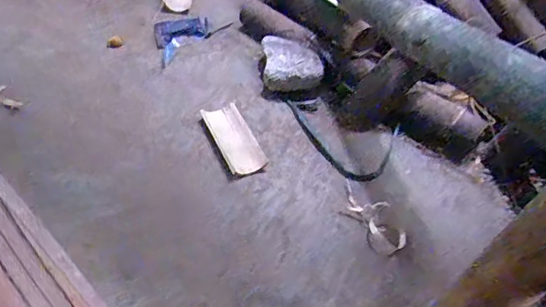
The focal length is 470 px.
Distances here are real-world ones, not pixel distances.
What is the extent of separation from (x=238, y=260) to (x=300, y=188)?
17.6cm

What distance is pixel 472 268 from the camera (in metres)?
0.728

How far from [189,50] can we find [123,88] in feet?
0.560

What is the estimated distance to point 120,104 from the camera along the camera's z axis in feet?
2.927

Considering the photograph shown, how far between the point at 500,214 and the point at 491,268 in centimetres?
11.4

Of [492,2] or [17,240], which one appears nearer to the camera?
[17,240]

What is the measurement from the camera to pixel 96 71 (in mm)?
937

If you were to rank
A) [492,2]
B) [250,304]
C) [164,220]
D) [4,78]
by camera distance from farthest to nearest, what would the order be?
[492,2], [4,78], [164,220], [250,304]

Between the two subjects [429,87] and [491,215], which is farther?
[429,87]

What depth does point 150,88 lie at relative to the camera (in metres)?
0.925

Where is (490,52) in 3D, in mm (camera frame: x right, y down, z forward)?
(264, -124, 633)

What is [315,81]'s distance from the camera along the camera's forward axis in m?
0.902

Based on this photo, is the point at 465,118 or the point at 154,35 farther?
the point at 154,35

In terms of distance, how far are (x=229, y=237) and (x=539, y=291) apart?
42.2cm

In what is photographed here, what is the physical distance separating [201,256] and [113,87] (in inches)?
16.30

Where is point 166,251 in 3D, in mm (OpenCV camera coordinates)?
(-165, 151, 711)

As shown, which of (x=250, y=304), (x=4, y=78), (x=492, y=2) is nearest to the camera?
(x=250, y=304)

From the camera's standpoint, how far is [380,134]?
2.986 feet

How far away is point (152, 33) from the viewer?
102.6 centimetres

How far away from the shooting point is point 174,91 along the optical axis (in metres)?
0.923

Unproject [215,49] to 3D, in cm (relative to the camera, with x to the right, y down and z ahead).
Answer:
(-12.6, -22.3, 101.6)

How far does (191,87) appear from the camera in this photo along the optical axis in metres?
0.930

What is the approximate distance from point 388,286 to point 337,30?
48.9 centimetres
